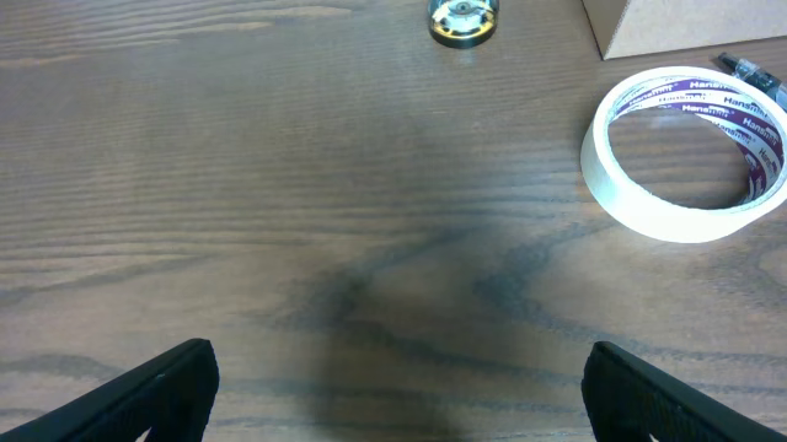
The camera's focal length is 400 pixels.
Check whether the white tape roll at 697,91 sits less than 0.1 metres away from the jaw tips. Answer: No
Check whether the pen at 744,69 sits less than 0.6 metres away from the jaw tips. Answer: Yes
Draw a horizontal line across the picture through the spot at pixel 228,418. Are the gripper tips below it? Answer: No
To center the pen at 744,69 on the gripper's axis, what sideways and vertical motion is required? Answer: Right by 0.195 metres and up by 0.051 metres
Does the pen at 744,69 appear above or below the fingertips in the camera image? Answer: Above
